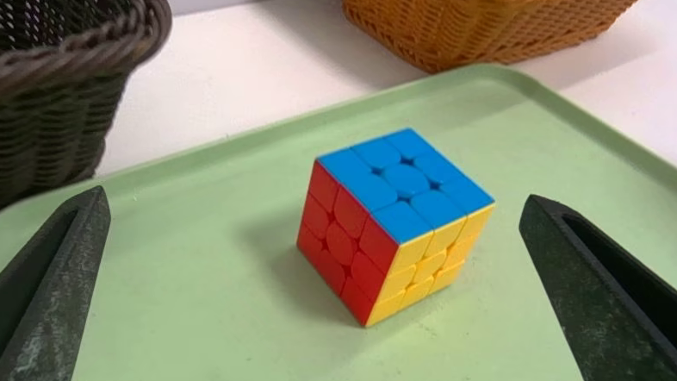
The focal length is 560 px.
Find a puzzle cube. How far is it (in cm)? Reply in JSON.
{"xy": [395, 211], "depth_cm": 21.5}
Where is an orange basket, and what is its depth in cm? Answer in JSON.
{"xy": [453, 13], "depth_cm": 35.5}
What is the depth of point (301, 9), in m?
0.465
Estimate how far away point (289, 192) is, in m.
0.298
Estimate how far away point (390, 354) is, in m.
0.235
